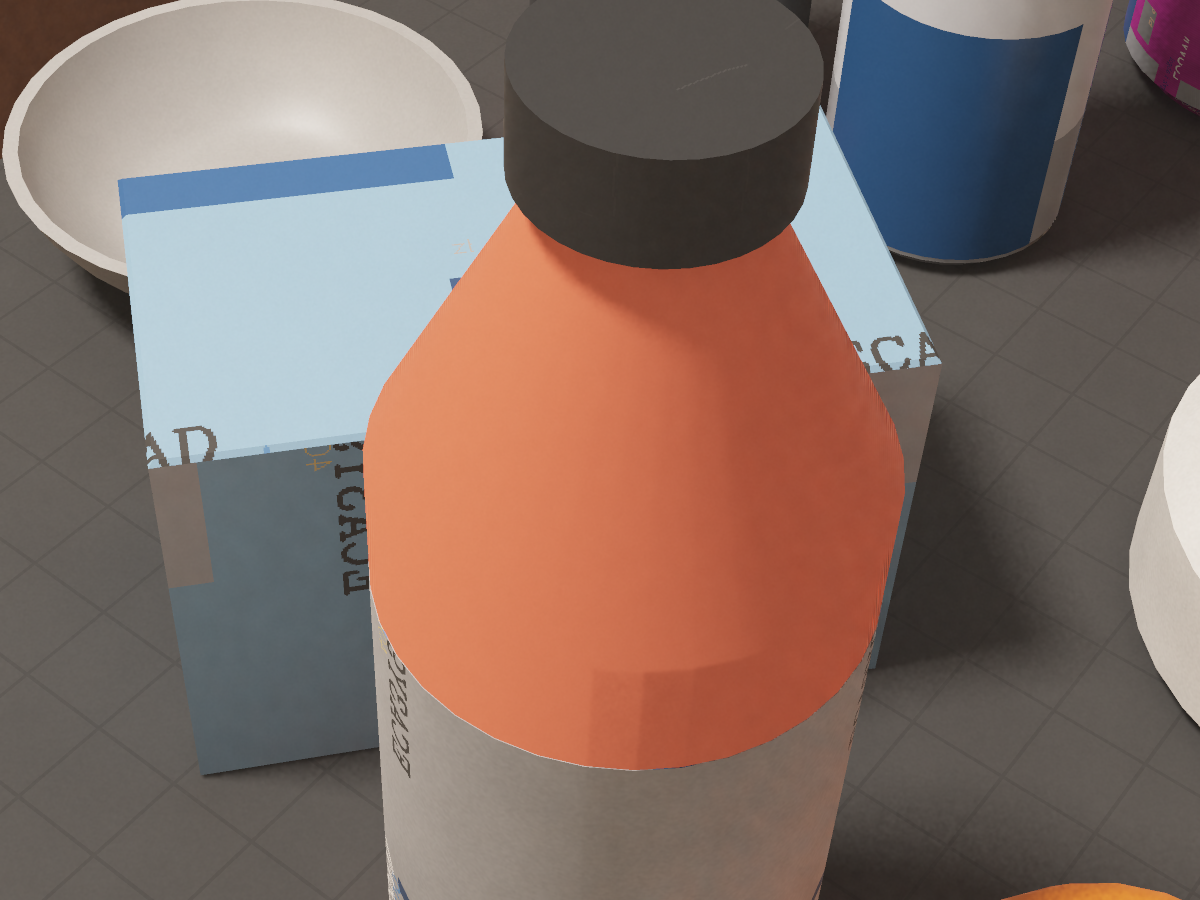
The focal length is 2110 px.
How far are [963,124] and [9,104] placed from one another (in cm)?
57.0

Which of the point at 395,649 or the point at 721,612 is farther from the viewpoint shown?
the point at 395,649

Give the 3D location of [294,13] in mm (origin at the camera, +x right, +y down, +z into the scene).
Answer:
(-67, -95, 460)

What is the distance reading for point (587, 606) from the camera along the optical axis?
214 millimetres

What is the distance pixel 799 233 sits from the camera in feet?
1.104

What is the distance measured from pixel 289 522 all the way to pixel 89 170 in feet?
0.525

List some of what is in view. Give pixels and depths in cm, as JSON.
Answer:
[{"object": "bottle", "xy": [631, 488], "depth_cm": 21.0}]

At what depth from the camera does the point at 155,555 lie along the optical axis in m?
0.386

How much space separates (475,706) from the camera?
0.754 feet

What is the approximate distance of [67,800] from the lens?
349 mm

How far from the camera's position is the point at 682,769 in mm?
230

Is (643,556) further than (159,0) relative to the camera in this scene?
No

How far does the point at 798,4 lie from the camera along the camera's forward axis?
436 millimetres

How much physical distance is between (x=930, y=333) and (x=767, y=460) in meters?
0.229

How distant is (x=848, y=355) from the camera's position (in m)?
0.225

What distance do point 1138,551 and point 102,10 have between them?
64.0 cm

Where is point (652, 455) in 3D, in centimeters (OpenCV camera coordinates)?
(0.5, 0.1, 20.8)

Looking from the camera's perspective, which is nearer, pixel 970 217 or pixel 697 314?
pixel 697 314
